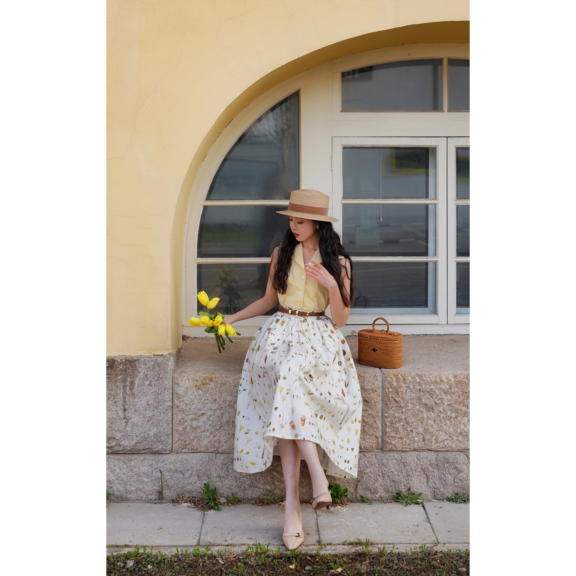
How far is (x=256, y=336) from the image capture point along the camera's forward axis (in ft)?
9.93

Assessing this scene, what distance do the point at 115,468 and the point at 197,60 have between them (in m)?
2.33

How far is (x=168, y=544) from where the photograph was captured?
8.44ft

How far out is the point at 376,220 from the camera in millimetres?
3709

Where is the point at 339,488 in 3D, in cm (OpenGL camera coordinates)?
(29, -112, -300)

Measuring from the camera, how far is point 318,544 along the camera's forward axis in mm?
2557

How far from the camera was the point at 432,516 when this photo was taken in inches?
112

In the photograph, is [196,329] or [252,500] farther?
[196,329]

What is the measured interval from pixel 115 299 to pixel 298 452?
52.5 inches

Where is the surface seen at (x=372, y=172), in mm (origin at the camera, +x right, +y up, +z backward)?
(577, 786, -3668)

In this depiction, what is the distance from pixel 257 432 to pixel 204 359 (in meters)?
0.64

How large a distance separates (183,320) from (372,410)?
140 cm

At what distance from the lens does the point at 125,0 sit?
2.94 m

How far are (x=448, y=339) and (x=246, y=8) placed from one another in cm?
239

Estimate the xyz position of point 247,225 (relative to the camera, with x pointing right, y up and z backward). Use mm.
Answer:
(-276, 423, -3641)

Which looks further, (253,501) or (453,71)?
(453,71)

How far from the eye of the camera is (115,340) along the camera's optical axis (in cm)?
305

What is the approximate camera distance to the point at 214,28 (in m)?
2.99

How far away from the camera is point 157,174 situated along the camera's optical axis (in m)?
3.02

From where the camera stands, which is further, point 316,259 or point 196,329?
point 196,329

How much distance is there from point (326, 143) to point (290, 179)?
0.33 meters
